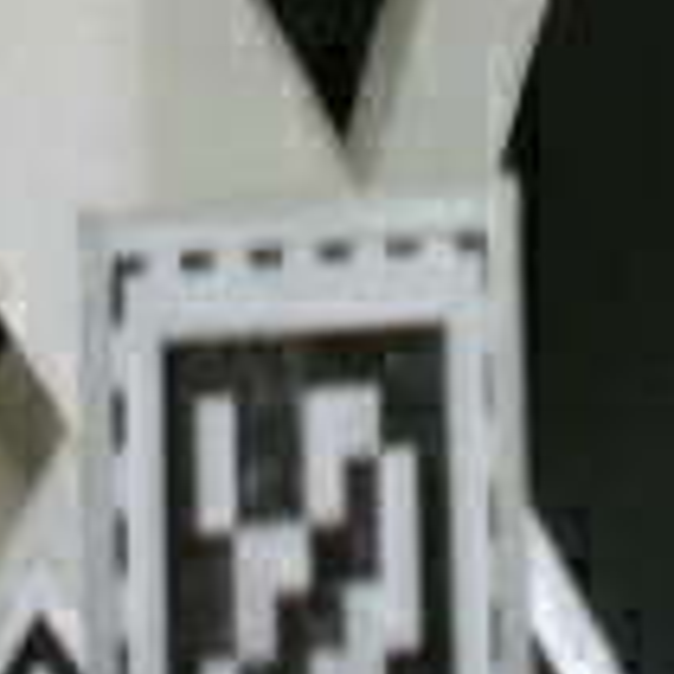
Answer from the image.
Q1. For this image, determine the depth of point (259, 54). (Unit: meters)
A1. The depth is 0.102 meters.

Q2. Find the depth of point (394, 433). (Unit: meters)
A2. Estimated at 0.070 meters.

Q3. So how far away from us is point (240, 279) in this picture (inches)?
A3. 2.7 inches.

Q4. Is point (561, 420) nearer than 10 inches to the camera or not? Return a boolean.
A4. True

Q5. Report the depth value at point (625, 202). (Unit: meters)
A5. About 0.211 meters from the camera.

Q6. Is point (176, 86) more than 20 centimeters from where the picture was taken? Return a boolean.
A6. False

